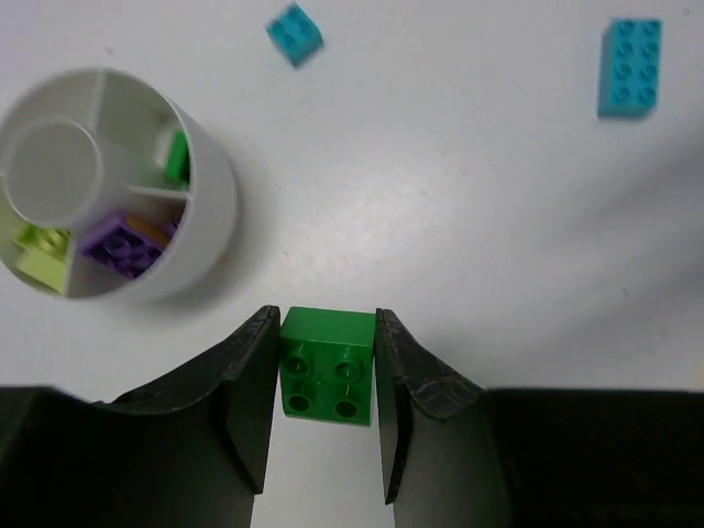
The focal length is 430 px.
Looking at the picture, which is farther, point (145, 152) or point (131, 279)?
point (145, 152)

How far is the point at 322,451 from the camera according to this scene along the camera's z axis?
32.9 centimetres

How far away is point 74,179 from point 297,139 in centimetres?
16.1

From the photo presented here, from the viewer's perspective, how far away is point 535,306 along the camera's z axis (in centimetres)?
31.4

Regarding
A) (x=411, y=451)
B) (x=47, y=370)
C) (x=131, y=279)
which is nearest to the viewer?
(x=411, y=451)

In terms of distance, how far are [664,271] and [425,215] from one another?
17.4 cm

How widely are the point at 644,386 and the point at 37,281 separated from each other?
415mm

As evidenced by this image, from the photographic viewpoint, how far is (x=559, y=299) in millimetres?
312

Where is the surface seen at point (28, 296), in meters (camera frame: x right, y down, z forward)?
(-0.275, 0.025, 0.371)

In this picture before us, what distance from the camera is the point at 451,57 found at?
0.334 m

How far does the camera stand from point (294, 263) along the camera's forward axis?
34.1 centimetres

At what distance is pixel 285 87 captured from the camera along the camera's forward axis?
1.153 ft

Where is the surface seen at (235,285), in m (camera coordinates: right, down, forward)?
(-0.086, 0.014, 0.347)

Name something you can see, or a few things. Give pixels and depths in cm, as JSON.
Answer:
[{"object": "small cyan lego", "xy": [295, 29], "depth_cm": 33.3}, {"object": "bright green lego", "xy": [328, 364], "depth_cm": 13.7}, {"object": "round white divided dish", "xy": [210, 210], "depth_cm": 28.0}]

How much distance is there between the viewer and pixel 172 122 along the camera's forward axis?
331mm

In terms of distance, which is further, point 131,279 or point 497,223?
point 497,223

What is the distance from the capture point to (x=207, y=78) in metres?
0.361

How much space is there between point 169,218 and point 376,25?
222 mm
